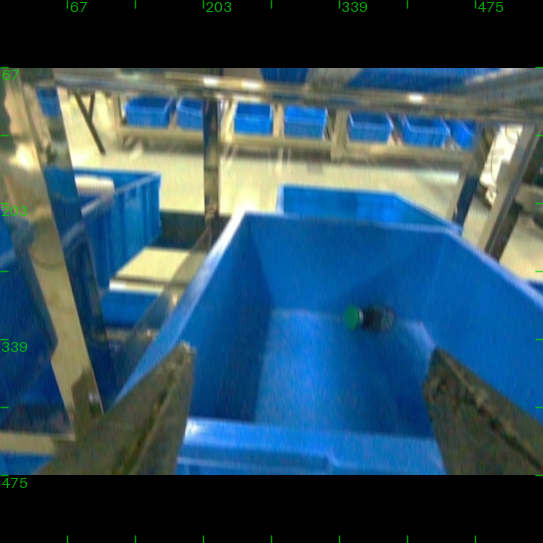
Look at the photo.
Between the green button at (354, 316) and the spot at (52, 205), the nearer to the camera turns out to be the spot at (52, 205).
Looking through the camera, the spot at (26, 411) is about 0.430 m away.
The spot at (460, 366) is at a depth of 0.090 m.
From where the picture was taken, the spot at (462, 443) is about 0.083 m away.
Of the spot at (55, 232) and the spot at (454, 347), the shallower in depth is the spot at (55, 232).
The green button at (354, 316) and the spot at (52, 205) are 0.476 m apart.
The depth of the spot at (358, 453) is 0.197 m.
